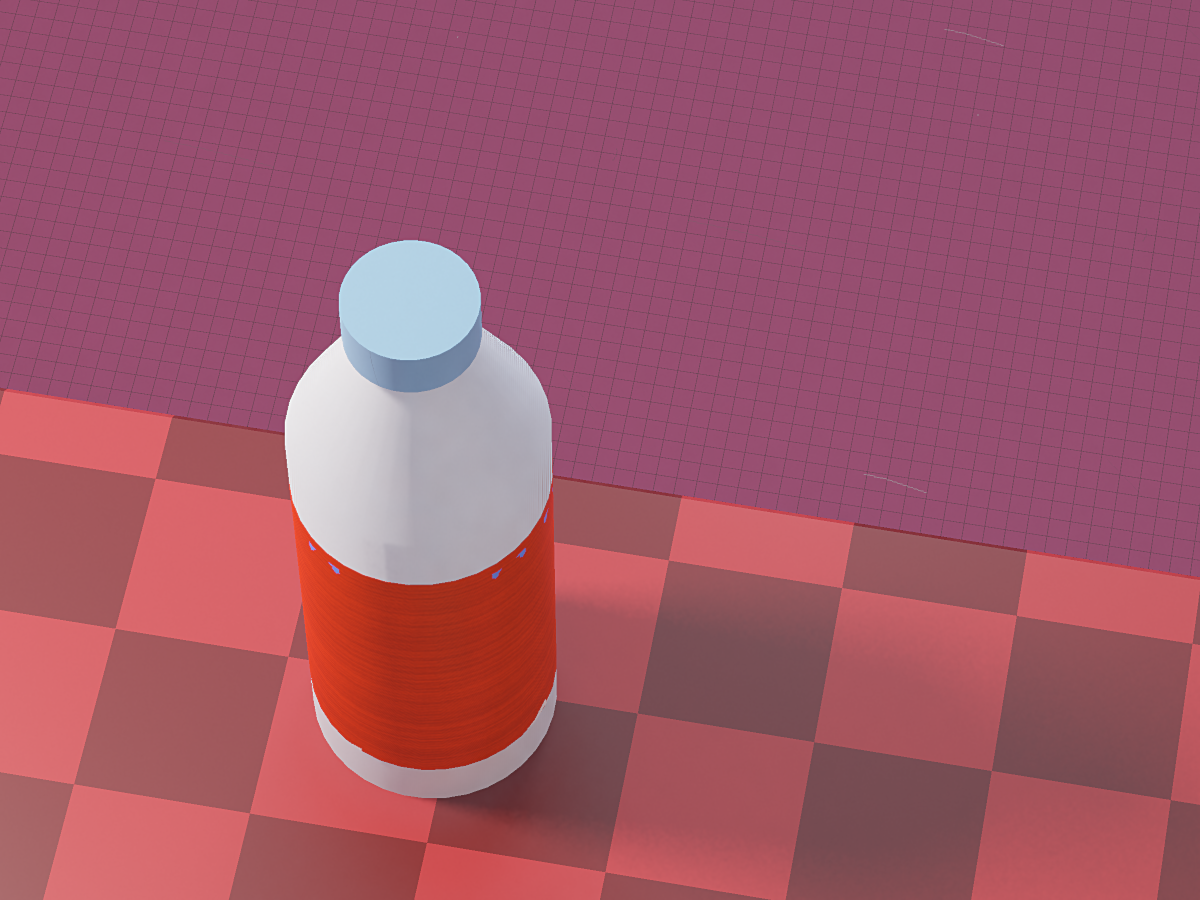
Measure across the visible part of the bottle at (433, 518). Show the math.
Real size ≈ 5.8 cm
Edges: (294, 524), (553, 514)
Size in the image = √((553 − 294)² + (524 − 514)²) = 259 px
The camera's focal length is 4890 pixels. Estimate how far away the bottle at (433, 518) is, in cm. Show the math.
Distance from the camera = focal length × real size / size in the image = 4890 × 5.8 / 259 = 109.5 cm
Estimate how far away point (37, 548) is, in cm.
120.4
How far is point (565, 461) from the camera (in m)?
2.256
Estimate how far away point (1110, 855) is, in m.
1.160
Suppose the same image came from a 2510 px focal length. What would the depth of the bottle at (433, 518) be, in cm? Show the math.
Distance from the camera = focal length × real size / size in the image = 2510 × 5.8 / 259 = 56.2 cm
